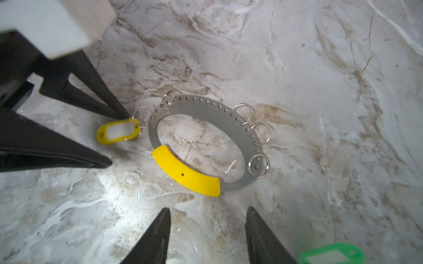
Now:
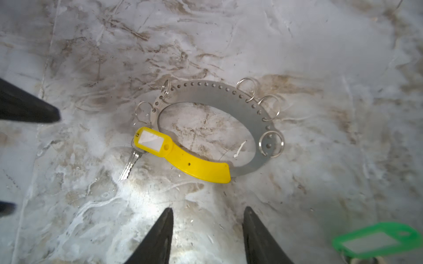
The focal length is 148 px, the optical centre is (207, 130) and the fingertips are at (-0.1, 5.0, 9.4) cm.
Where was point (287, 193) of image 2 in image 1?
[267, 211]
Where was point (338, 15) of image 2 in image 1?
[321, 65]
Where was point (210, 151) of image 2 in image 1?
[203, 165]
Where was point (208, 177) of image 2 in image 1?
[199, 189]
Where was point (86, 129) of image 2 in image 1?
[75, 123]
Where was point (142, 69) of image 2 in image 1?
[145, 74]
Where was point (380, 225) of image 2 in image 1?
[336, 244]
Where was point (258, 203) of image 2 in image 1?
[241, 218]
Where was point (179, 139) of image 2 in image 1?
[175, 149]
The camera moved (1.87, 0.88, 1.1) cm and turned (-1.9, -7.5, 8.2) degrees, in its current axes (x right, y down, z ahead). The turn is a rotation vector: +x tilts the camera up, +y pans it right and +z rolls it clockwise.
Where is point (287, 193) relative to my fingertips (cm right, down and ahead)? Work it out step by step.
Match in image 1: (267, 211)
Lens distortion: small
Corrected for the turn = (267, 211) rotated by (1.9, 7.5, -8.2) degrees = (301, 199)
Shift in x = 301 - 287 = 14 px
Pixels from centre = 301 - 207 = 94 px
Depth = (focal length × move right - pixels from centre × move ahead) / shift = (148 × 1.87 - 94 × 1.1) / 14 = (276.76 - 103.4) / 14 = 173.36 / 14 = 12.4 cm
Right of the camera ≈ 6.6 cm
Down from the camera ≈ 4.9 cm
Offset = (right, down, depth) - fingertips = (6.6, 4.9, 12.4) - (-0.1, 5.0, 9.4) = (6.7, -0.1, 3.0) cm
Would the fingertips close on that exact spot? no
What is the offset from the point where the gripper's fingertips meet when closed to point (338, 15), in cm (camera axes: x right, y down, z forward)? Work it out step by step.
Match in image 1: (321, 65)
Lens distortion: small, but non-square pixels can throw off triangulation
Depth by eye ≈ 15.7 cm
Right of the camera ≈ 13.9 cm
Down from the camera ≈ -11.5 cm
Offset = (right, down, depth) - fingertips = (13.9, -11.5, 15.7) - (-0.1, 5.0, 9.4) = (14.0, -16.5, 6.3) cm
Would the fingertips close on that exact spot? no
